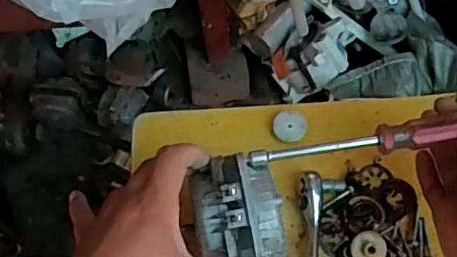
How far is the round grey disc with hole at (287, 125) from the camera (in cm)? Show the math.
Edges: (272, 126), (307, 126)
Real size ≈ 3.1 cm
Apparent size = 307 − 272 = 35 px
Focal length ≈ 540 px
Depth = focal length × real size / apparent size = 540 × 3.1 / 35 = 47.8 cm
